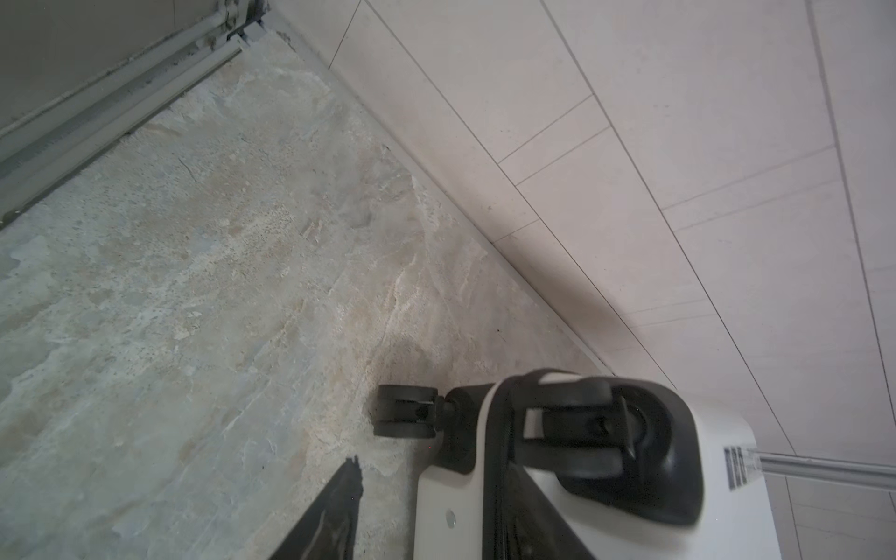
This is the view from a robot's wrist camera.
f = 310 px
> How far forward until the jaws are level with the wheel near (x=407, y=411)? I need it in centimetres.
14.1 cm.
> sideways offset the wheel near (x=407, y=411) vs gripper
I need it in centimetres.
Left by 2.1 cm.
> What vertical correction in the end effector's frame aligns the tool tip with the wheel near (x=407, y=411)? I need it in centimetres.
Down by 11.9 cm.
